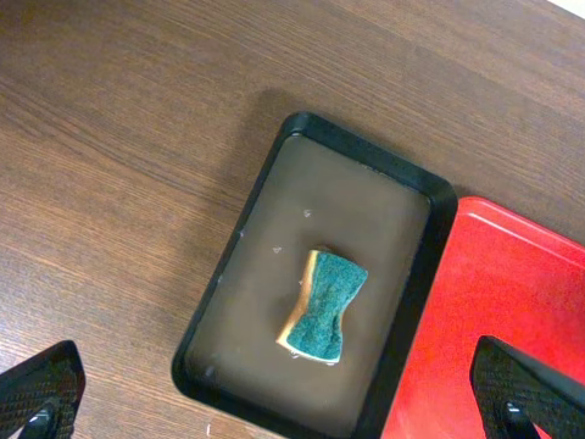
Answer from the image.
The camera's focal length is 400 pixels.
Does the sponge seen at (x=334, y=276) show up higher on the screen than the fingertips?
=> yes
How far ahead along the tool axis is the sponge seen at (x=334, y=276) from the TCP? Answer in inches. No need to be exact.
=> about 9 in
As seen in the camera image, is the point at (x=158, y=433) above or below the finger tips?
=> below
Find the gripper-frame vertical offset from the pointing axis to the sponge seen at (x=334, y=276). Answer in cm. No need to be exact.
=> 13 cm down
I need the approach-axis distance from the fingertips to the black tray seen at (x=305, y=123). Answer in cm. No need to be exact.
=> about 32 cm
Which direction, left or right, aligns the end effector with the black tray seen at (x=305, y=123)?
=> right
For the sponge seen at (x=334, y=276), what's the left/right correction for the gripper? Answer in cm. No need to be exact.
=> 5 cm right
